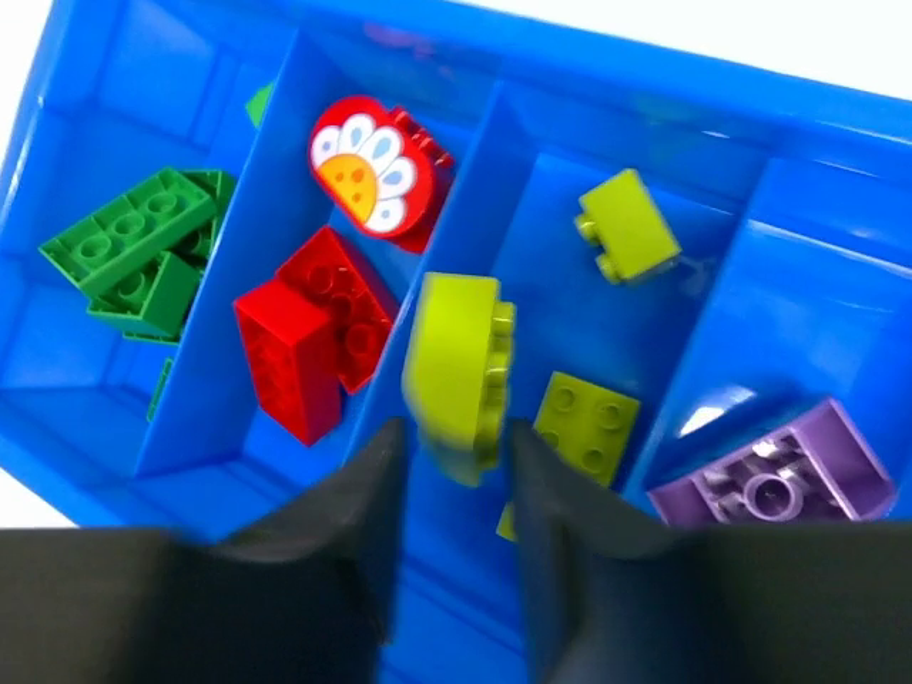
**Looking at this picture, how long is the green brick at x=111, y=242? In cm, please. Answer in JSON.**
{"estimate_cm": 6.3}

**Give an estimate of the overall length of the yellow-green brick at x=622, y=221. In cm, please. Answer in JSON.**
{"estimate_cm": 3.3}

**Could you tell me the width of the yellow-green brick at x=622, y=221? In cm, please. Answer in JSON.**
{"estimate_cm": 2.1}

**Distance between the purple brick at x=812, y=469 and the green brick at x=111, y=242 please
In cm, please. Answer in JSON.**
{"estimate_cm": 26.3}

